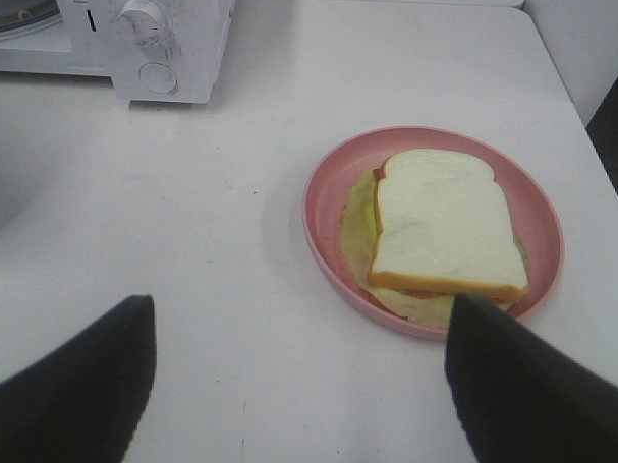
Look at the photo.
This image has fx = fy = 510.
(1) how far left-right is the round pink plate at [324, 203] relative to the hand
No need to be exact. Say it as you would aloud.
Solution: Right twenty-five millimetres
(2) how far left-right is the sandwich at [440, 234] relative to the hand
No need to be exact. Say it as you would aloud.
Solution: Right one hundred six millimetres
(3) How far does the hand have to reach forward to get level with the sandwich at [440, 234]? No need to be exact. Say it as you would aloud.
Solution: Two hundred thirty-seven millimetres
